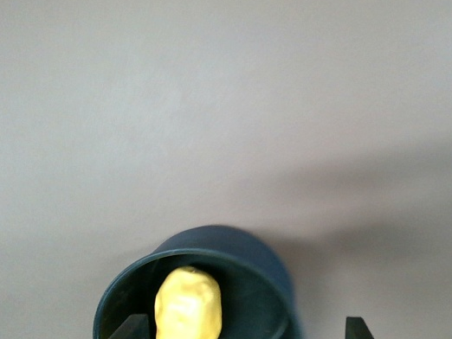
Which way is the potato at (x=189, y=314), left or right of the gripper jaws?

left

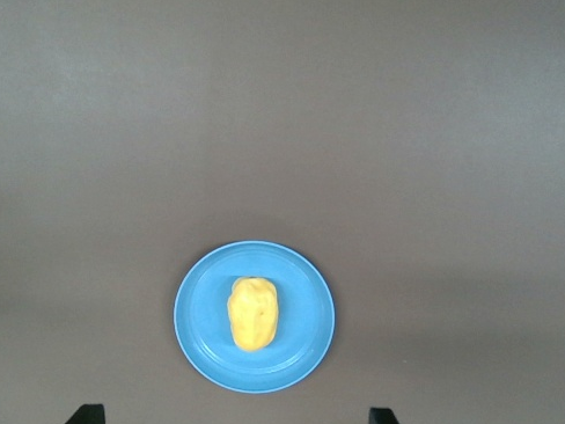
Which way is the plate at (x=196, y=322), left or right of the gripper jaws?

left

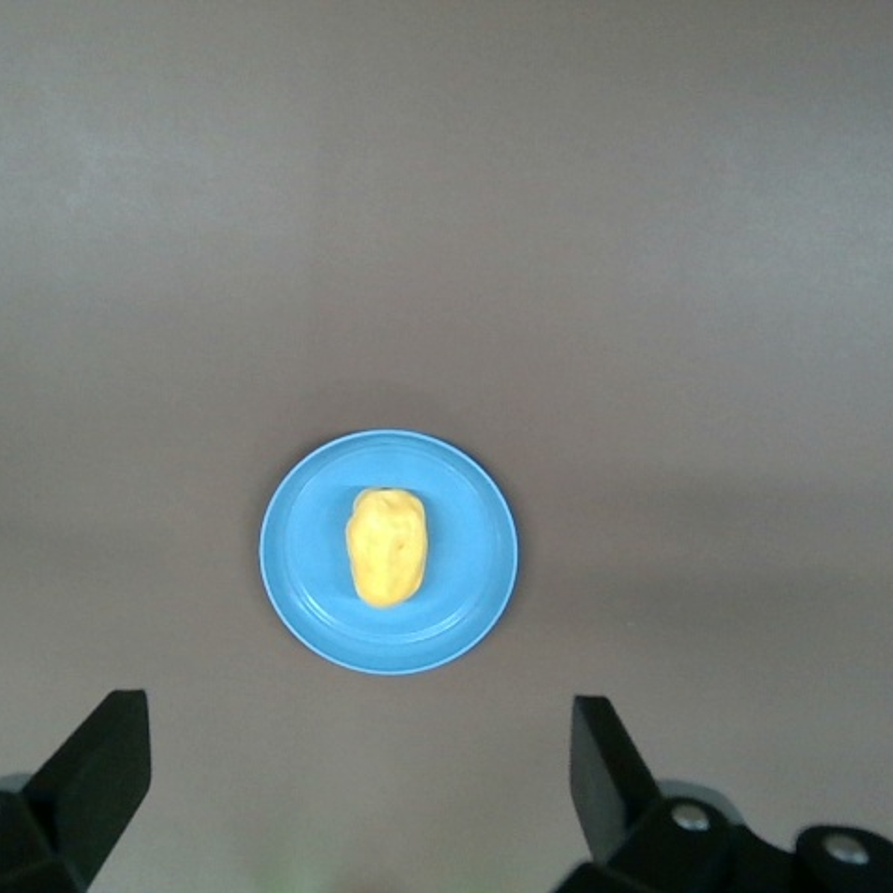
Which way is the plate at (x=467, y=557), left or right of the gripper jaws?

right

